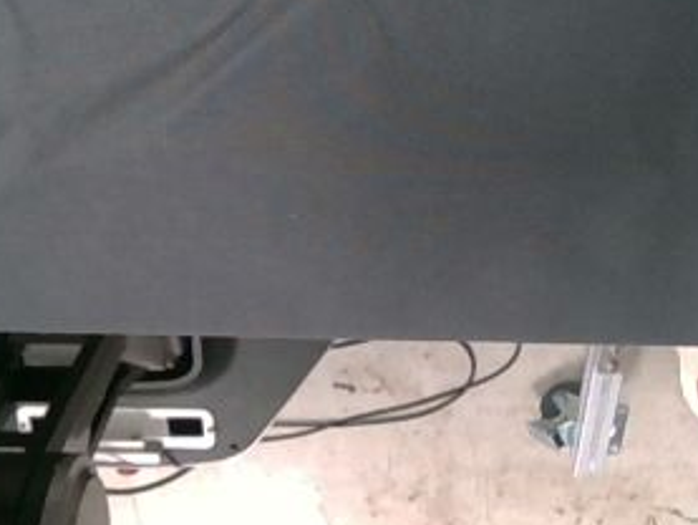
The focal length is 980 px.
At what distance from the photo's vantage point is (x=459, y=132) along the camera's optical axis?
8.85 inches

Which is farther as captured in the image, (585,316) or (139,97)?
(585,316)

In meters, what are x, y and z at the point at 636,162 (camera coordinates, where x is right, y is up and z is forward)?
(0.067, 0.023, 0.231)

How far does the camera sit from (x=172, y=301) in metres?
0.250

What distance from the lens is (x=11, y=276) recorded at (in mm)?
243

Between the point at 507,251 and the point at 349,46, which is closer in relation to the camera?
the point at 349,46

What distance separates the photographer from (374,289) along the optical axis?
0.249 meters

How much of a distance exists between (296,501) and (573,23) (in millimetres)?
1556

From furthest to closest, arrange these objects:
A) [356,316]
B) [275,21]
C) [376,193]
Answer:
[356,316], [376,193], [275,21]

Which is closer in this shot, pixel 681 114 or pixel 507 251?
pixel 681 114

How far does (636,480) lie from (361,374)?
1.724ft

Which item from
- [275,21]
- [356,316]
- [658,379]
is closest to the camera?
[275,21]

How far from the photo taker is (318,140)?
0.225m

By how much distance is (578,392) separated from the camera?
149.8 centimetres

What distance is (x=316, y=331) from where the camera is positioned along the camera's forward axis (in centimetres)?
25.7

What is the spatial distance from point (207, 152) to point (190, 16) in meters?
0.033

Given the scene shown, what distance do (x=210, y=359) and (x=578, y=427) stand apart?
63.9 cm

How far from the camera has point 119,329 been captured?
25.4 cm

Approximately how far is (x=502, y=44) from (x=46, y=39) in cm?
9.9

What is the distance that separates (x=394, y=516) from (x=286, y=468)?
0.224 m

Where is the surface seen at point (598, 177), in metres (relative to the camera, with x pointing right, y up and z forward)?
(0.058, 0.020, 0.233)

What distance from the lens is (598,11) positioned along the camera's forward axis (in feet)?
0.686

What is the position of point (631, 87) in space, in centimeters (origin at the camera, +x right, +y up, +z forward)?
(6.2, 3.9, 21.9)
